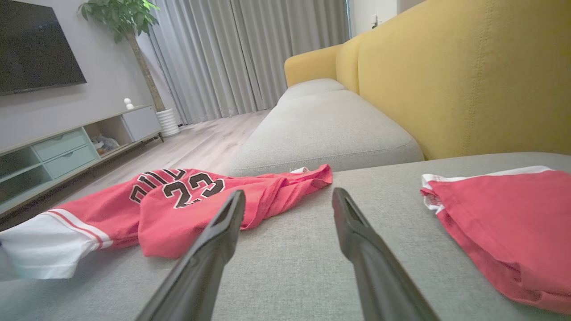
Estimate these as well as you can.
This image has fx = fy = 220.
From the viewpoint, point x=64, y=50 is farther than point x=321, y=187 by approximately one hundred sixty-six centimetres.
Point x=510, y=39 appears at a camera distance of thirty-seven centimetres.
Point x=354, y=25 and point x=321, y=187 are three hundred five centimetres apart.
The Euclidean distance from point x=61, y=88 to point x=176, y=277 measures three hundred five centimetres.
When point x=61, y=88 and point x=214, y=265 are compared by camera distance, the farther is point x=61, y=88.
